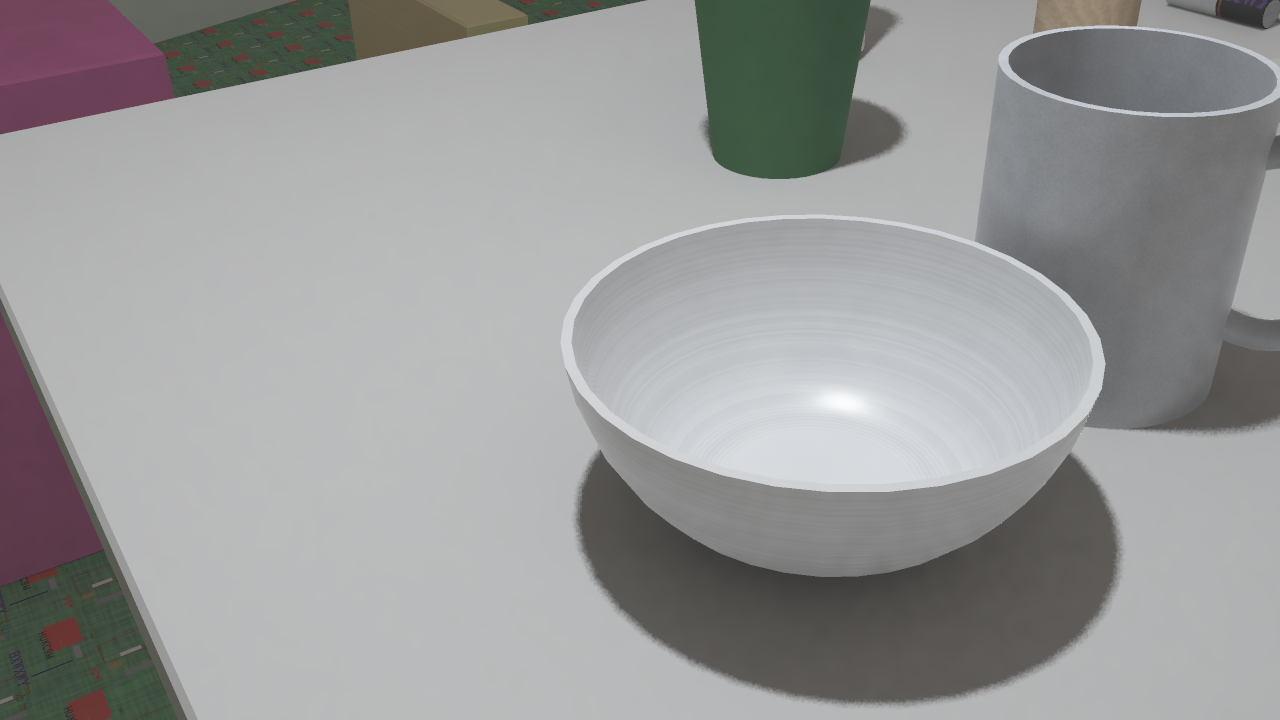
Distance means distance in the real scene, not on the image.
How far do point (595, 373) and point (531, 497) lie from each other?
0.148 ft

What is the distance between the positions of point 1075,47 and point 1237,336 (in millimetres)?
108

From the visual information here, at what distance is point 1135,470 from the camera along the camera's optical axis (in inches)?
15.22

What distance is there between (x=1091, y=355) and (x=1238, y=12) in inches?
20.25

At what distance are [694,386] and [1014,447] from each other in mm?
100

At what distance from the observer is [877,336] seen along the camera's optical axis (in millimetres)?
410

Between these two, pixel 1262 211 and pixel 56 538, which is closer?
pixel 1262 211

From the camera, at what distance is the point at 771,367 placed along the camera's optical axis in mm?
413

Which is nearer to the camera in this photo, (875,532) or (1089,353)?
(875,532)

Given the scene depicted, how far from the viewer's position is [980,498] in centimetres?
29.7

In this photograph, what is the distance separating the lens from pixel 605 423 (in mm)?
315

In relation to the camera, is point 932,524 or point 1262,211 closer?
point 932,524

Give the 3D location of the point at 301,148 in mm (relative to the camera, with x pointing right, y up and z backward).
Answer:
(-166, 104, -621)

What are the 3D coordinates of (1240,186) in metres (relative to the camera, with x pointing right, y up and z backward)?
(0.174, 0.050, -0.368)

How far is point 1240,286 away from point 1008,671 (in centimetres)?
23.9

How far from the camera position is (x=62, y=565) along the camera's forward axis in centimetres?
180.9

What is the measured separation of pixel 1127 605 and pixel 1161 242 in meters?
0.107

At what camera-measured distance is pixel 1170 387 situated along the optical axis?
400 mm

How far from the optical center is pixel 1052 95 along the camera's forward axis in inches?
14.42

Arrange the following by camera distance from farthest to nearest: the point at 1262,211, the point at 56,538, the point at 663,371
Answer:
1. the point at 56,538
2. the point at 1262,211
3. the point at 663,371

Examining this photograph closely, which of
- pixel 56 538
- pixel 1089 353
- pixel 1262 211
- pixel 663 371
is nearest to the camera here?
pixel 1089 353

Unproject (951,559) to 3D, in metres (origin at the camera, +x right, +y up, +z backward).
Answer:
(0.087, -0.056, -0.354)

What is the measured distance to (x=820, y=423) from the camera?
0.403 metres
